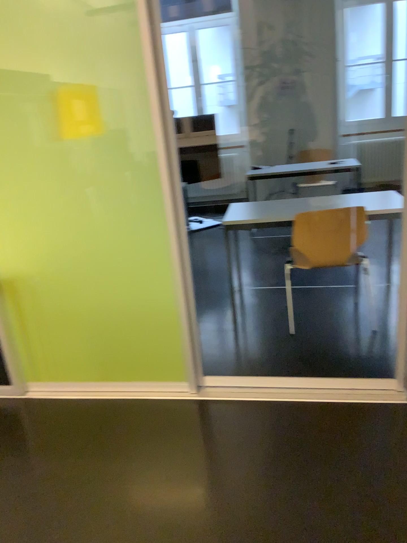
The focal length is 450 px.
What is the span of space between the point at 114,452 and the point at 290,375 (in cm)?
99

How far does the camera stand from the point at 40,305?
2.42 meters

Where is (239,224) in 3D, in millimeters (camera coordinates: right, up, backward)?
(253, 278, -3090)

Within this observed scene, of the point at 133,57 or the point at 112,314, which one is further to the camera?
the point at 112,314

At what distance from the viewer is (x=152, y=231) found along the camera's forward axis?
217cm

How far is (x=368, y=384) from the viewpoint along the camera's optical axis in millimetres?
2283

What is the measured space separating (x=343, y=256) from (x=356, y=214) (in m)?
0.27

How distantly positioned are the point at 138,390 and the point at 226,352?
0.62m

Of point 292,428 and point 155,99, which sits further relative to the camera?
point 292,428

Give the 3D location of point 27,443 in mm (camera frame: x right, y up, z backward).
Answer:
(-846, -859, -2184)

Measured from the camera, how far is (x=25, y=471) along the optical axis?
201 cm

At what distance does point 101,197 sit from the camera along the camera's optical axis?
2158mm

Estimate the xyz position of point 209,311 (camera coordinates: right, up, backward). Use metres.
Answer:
(0.06, -0.35, -3.40)

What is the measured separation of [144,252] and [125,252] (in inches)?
3.8

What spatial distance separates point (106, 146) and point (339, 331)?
6.01 ft

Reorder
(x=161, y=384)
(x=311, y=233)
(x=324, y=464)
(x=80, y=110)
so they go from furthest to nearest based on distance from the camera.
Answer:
(x=311, y=233), (x=161, y=384), (x=80, y=110), (x=324, y=464)

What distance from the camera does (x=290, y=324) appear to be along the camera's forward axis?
121 inches

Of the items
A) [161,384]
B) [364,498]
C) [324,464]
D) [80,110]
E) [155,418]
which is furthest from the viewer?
[161,384]

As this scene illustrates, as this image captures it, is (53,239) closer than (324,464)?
No

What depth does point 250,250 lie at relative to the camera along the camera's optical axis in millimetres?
4676

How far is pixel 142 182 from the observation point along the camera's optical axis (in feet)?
6.91

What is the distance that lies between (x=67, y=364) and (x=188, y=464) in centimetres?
95

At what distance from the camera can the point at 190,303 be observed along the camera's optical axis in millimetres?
2305
